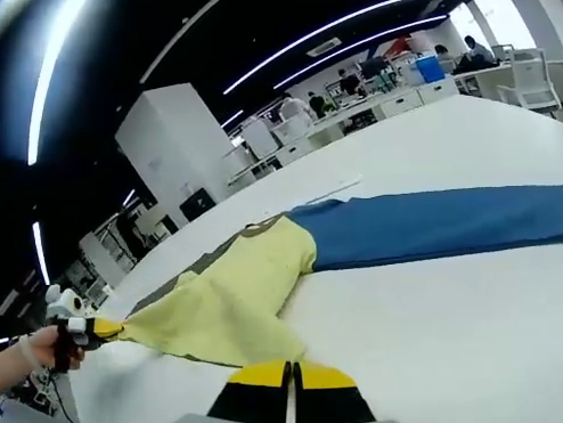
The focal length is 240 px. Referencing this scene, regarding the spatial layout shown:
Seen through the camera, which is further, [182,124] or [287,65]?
[287,65]

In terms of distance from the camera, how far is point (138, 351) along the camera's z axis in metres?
0.320

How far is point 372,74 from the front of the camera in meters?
4.609

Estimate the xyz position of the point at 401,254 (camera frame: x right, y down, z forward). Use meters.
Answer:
(0.108, 0.036, 0.196)

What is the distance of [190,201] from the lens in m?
2.752

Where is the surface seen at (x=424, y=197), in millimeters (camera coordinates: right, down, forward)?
(171, -22, 254)

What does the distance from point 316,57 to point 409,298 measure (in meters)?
6.423

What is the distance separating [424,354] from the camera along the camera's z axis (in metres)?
0.107

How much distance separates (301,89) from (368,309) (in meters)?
6.436

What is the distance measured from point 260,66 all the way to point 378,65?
103.81 inches

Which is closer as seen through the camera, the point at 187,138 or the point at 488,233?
the point at 488,233

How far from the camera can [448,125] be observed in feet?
1.413

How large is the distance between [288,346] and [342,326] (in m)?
0.046

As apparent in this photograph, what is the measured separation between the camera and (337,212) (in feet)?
1.142

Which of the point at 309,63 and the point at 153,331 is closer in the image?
the point at 153,331

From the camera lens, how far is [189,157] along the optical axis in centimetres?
269.1

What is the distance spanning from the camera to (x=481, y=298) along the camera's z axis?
0.111 m
